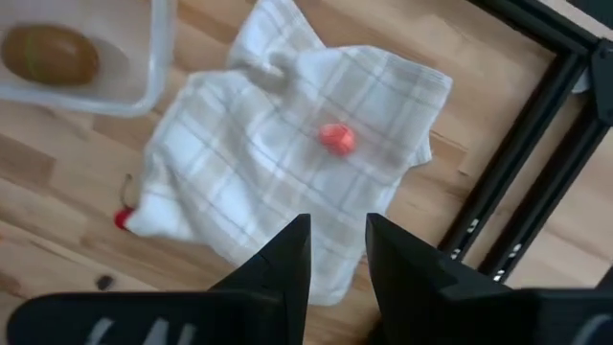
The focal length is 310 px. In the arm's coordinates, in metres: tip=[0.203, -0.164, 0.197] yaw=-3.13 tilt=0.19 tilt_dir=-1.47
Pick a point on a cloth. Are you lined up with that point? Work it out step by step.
Cloth: at (243, 172)
Going straight down, the gripper lands at: (327, 159)
Gap right in the image ≈ -0.077 m
Gap up in the image ≈ -0.011 m
Image right, in the arm's axes = (cos(yaw), sin(yaw)) = (cos(-3.13), sin(-3.13)) = (-1.000, -0.012)
Image up, in the arm's axes = (-sin(yaw), cos(yaw)) = (0.012, -1.000)
Move = gap right × image right + gap up × image up = -0.077 × (-1.000, -0.012) + (-0.011) × (0.012, -1.000) = (0.077, 0.012) m
Target = tip + move = (0.203, -0.164) + (0.077, 0.012) = (0.280, -0.152) m
Distance to move = √(0.077² + 0.012²) = 0.078 m
Lined up (within 0.02 m)? 0.078 ≥ 0.02, so no
